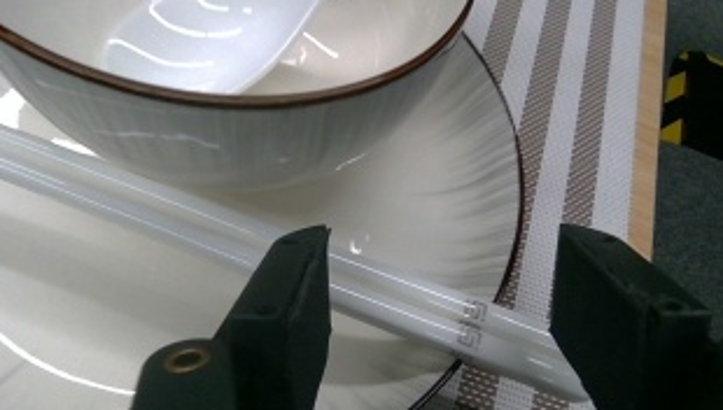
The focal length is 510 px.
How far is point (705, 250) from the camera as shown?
0.970 m

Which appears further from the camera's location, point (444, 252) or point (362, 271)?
point (444, 252)

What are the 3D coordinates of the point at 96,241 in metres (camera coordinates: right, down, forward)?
(-0.072, 0.010, 0.144)

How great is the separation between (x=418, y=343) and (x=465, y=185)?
54 mm

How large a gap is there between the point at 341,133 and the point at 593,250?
5.4cm

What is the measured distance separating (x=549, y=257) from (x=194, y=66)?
0.413 ft

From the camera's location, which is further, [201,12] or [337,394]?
[201,12]

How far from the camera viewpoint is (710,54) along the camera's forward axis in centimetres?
128.5

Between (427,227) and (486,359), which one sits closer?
(486,359)

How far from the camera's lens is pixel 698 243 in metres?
0.976

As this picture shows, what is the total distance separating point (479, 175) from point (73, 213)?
0.117 m

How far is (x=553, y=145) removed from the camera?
0.639 feet

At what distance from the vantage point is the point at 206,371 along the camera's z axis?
0.062 m

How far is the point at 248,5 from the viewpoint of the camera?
147 millimetres

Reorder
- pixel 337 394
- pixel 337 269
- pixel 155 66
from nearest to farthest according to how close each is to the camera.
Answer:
pixel 337 269, pixel 337 394, pixel 155 66

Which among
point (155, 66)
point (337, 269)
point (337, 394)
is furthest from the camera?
point (155, 66)

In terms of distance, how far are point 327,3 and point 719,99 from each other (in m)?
1.378

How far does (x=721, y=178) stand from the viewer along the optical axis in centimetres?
107.2

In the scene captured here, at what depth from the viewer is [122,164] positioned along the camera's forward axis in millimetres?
111

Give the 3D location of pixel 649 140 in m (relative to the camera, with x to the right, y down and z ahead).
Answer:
(0.121, -0.027, 0.204)

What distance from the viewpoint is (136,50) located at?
0.483 ft

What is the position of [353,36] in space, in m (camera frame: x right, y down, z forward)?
(-0.002, -0.047, 0.145)
